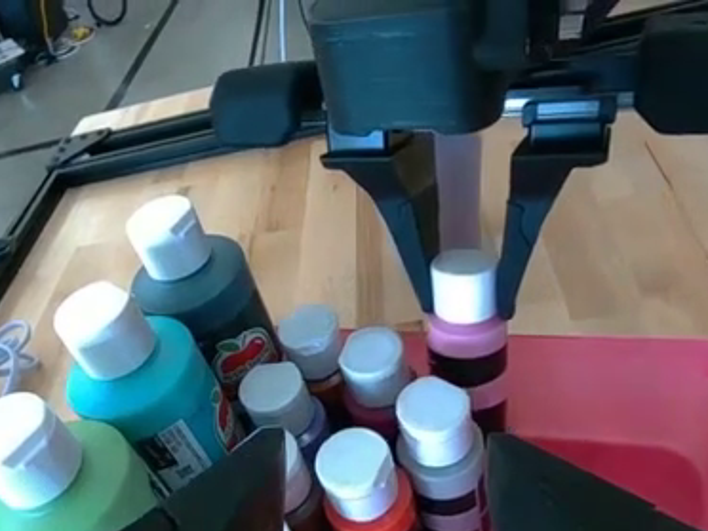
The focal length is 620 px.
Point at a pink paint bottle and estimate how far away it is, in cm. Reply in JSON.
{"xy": [467, 330], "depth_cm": 24.6}
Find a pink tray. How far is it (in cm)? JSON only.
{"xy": [640, 406], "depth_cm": 28.7}
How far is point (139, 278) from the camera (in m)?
0.250
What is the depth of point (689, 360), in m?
0.258
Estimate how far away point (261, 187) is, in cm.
55.9
